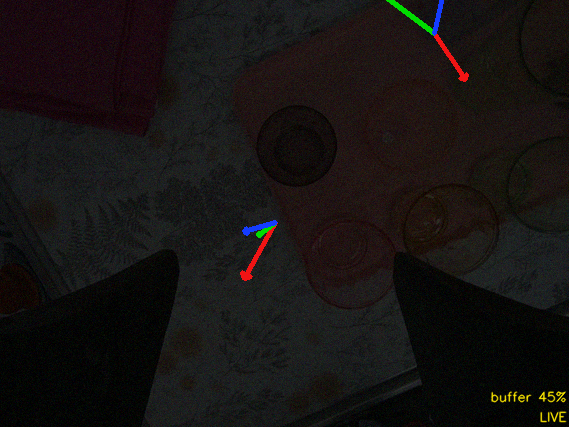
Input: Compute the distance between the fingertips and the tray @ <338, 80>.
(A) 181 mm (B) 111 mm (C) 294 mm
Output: C
